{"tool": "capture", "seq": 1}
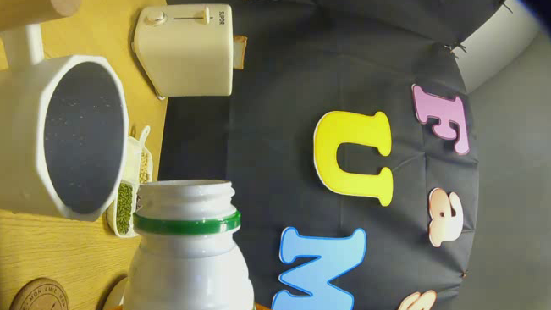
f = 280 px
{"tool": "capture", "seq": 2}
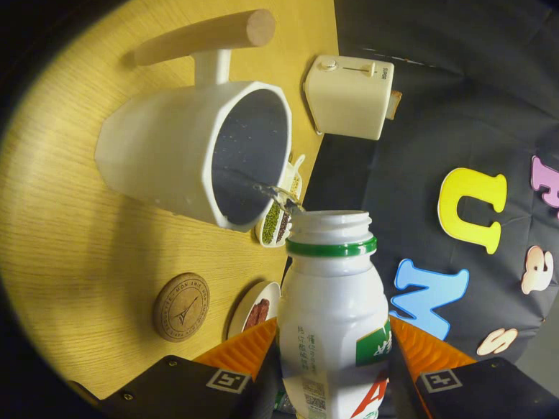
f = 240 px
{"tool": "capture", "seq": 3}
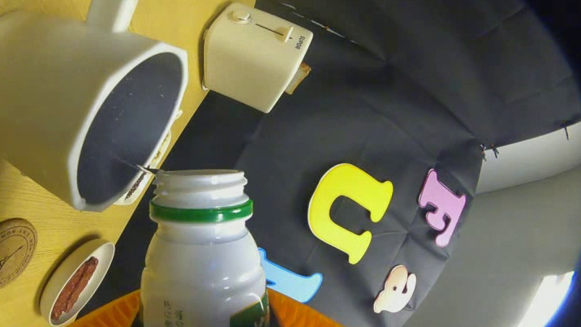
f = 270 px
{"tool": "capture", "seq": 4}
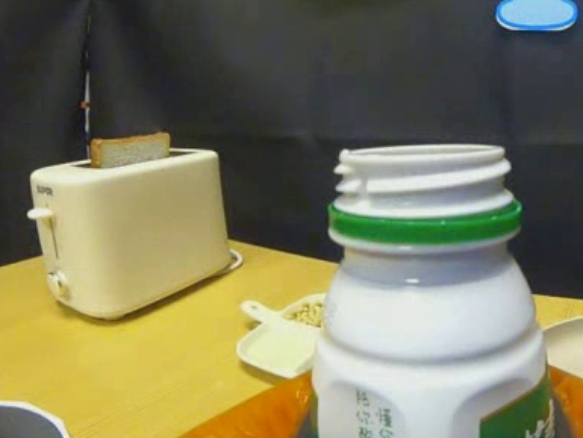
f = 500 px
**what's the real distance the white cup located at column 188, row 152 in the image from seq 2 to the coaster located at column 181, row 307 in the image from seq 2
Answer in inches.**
8.2

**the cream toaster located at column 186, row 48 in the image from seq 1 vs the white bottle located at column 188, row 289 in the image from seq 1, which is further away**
cream toaster

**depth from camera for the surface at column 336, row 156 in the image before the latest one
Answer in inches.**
36.0

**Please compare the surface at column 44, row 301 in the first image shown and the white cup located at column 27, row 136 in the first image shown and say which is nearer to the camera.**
white cup located at column 27, row 136 in the first image shown

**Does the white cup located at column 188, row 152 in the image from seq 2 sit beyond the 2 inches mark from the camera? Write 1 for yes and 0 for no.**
1

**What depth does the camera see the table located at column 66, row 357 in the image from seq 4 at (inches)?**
16.5

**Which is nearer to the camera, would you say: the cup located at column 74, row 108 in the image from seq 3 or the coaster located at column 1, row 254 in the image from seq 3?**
cup

